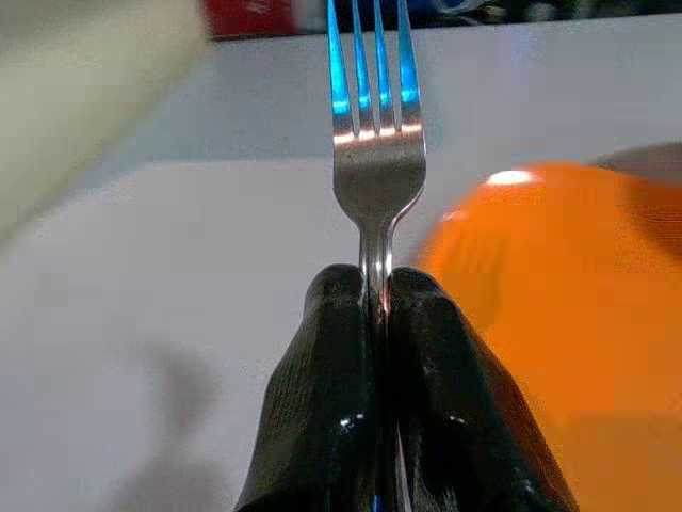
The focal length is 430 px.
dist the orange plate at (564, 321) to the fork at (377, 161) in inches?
4.7
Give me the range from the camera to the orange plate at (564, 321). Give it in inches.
7.2
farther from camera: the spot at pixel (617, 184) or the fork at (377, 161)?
spot at pixel (617, 184)
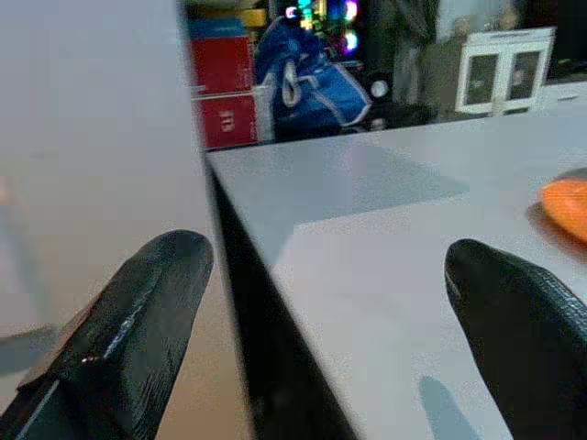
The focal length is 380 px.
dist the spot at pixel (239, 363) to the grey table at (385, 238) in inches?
7.2
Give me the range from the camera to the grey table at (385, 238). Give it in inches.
14.2
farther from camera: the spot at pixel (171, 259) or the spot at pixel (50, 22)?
spot at pixel (50, 22)
